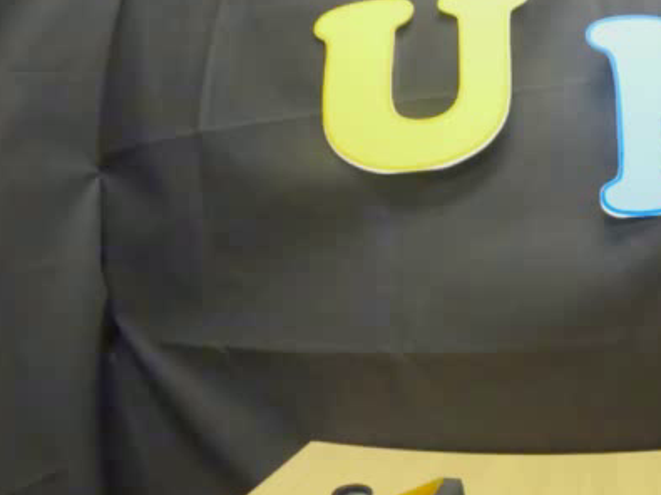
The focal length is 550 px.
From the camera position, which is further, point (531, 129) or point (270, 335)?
point (270, 335)

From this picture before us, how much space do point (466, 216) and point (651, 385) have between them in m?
0.385

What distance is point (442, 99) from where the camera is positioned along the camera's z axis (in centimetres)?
73.5

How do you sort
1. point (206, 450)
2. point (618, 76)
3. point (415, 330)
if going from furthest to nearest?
1. point (206, 450)
2. point (415, 330)
3. point (618, 76)

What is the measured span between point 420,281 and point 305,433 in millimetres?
383

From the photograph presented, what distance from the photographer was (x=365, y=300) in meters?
0.805

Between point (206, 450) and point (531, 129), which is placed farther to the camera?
point (206, 450)

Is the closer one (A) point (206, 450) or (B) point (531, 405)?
(B) point (531, 405)

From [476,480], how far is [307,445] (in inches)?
12.96

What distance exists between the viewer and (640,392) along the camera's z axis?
0.635 m

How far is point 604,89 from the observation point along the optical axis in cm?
61.9

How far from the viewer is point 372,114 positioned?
76.2 cm

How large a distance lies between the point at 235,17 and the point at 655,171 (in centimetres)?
76.4

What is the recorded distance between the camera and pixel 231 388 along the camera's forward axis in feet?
3.104

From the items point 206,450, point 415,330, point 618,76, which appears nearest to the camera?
point 618,76

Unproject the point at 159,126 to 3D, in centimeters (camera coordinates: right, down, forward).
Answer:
(-34.0, -24.2, 95.8)

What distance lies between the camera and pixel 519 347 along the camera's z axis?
0.705 metres

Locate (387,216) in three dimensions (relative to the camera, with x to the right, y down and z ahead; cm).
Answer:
(8.2, -5.1, 77.7)

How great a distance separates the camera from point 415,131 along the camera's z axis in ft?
2.426

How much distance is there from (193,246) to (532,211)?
582 millimetres

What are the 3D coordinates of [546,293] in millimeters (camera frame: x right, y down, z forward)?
(291, 73, 681)

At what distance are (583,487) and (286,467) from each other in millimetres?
467

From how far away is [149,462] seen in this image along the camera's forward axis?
106.4 cm
